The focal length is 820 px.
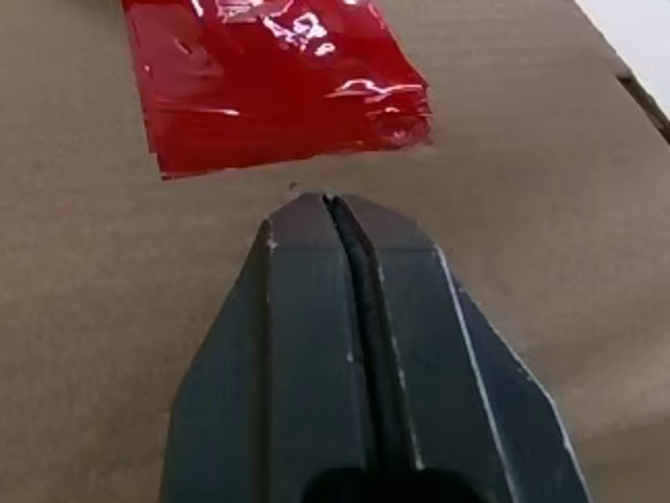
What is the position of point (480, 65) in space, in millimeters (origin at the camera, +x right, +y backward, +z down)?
(27, -149, -34)

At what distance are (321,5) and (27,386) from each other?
0.290ft

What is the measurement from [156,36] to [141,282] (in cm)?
4.9

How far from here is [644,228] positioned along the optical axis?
5.19 inches

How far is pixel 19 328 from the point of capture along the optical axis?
0.308 ft

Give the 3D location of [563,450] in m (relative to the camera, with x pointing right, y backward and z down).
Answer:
(0.017, -0.065, 0.015)

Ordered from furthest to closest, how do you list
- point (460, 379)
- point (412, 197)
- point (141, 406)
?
point (412, 197) → point (141, 406) → point (460, 379)

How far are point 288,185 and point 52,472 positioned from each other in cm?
5.3

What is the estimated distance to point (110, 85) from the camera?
0.122 metres

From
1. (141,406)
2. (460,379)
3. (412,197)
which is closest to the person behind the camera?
(460,379)

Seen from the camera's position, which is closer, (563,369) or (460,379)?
(460,379)

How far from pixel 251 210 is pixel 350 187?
0.016 metres

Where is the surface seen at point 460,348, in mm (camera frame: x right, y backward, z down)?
(10, -68, 8)

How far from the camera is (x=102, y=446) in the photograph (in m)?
0.087

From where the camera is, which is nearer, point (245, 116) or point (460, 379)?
point (460, 379)

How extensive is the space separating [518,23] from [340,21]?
0.039 meters

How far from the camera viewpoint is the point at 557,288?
12.0 centimetres

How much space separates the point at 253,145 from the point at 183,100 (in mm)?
14

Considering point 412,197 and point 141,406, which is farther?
point 412,197

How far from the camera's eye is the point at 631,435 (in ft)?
0.362

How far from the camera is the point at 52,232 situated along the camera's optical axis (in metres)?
0.103

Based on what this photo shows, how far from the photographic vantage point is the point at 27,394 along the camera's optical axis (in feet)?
0.293

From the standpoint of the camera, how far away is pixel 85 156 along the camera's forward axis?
11.2cm
